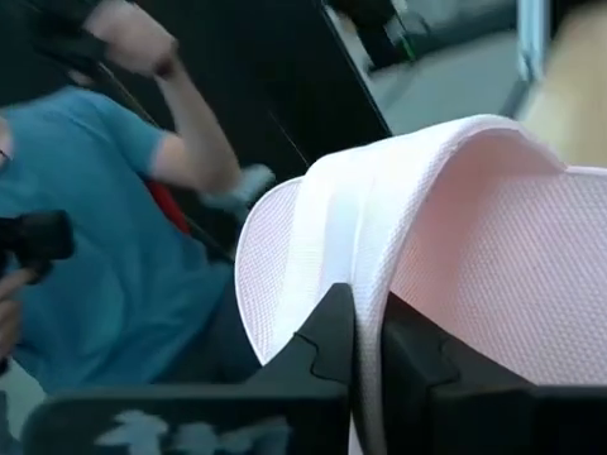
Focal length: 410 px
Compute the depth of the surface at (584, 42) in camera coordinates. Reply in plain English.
In this image, the depth of the surface at (584, 42) is roughly 374 millimetres.
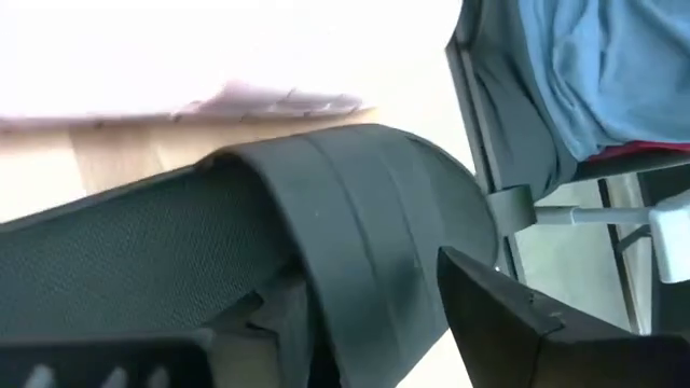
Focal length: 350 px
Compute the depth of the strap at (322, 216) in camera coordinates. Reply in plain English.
In this image, the depth of the strap at (322, 216) is roughly 88 millimetres.
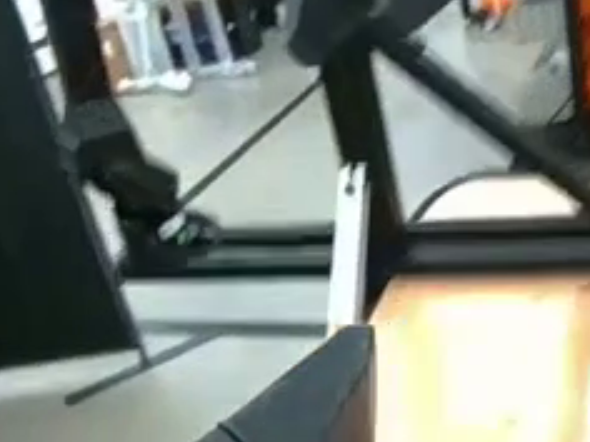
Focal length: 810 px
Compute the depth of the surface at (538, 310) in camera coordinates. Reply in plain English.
In this image, the depth of the surface at (538, 310) is roughly 607 millimetres.
